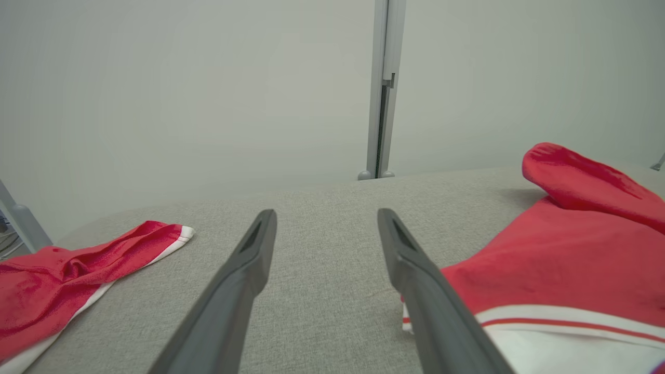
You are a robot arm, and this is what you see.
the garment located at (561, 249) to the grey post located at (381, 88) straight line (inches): 22.8
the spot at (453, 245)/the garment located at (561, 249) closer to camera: garment located at (561, 249)
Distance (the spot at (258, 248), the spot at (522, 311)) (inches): 7.7
